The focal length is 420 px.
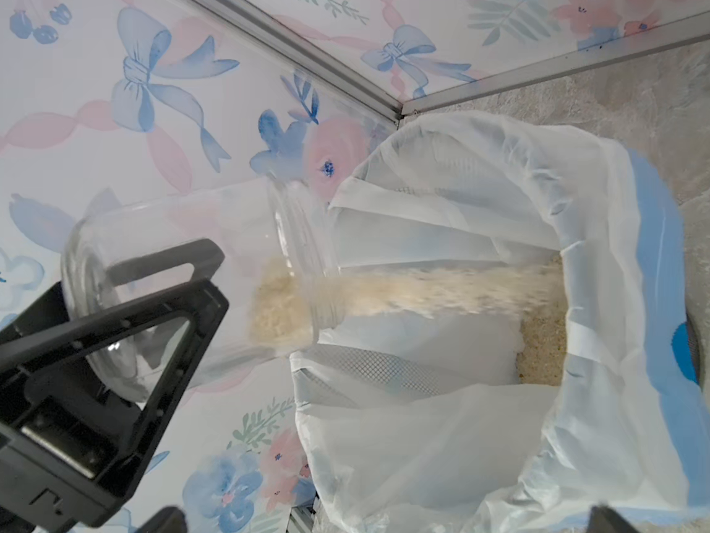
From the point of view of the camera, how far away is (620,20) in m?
0.439

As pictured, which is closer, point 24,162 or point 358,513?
point 358,513

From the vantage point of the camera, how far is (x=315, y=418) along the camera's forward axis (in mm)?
296

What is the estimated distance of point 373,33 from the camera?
61.6cm

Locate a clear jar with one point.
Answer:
[243, 223]

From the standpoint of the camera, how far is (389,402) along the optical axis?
1.105 feet

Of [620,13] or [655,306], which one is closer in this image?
[655,306]

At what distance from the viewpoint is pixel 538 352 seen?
0.412 metres

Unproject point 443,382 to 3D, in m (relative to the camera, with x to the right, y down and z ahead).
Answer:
(0.083, 0.101, 0.374)

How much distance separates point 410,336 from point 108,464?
236mm

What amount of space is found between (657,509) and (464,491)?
0.141 m

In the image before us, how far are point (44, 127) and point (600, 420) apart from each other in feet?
2.111

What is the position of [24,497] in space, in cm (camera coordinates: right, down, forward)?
(-11.5, 7.6, 15.4)

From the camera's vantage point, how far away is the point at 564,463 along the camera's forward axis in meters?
0.149

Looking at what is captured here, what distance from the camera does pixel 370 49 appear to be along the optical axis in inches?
25.92

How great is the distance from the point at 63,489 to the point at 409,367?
0.251 m

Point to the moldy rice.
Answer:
(436, 294)

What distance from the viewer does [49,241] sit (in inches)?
21.68

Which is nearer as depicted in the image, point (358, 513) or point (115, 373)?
point (115, 373)
